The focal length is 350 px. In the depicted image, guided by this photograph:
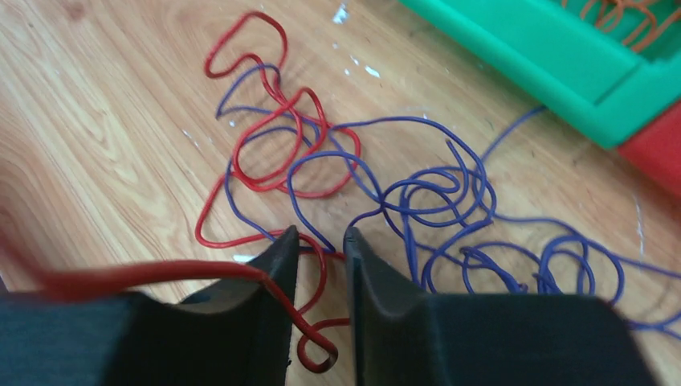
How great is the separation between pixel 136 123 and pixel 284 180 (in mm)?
94

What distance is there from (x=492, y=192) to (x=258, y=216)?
10.9cm

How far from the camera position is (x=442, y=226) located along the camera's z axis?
0.154 metres

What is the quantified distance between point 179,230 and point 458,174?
0.450ft

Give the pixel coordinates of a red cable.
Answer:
(161, 274)

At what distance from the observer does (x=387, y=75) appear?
0.179 m

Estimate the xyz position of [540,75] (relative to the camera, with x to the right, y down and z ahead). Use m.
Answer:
(0.078, -0.045, 0.132)

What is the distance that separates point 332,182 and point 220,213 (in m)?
0.057

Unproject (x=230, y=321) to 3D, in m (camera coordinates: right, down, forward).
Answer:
(-0.017, 0.020, 0.053)

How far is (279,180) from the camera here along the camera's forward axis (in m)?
0.169

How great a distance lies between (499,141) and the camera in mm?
162

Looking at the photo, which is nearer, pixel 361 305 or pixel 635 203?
pixel 361 305

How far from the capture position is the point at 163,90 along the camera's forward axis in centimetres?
19.4

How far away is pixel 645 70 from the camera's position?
113 millimetres

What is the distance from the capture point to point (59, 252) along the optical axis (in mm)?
175

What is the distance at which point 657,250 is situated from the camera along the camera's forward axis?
0.461ft

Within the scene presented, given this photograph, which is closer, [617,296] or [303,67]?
[617,296]

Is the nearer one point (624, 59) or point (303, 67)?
point (624, 59)
